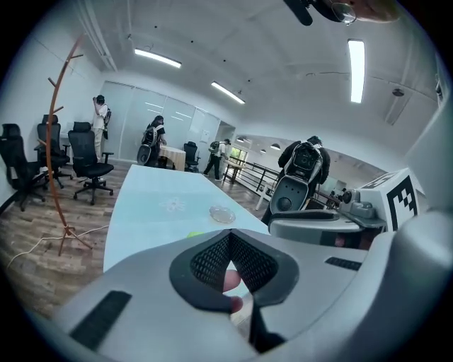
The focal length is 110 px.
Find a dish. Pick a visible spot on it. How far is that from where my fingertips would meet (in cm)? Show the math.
Where the fingertips would meet: at (235, 227), depth ≈ 11.0 cm
Dish: at (221, 214), depth ≈ 61.5 cm
Ahead = object depth - fingertip depth = 61.5 - 11.0 = 50.5 cm
Right of the fingertips ≈ -4.3 cm
Down from the fingertips ≈ 16.3 cm
Distance = sqrt(ahead^2 + right^2 + down^2) = sqrt(50.5^2 + (-4.3)^2 + 16.3^2) = 53.2 cm
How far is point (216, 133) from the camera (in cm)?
431.0
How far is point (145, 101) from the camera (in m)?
2.31
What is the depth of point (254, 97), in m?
3.65
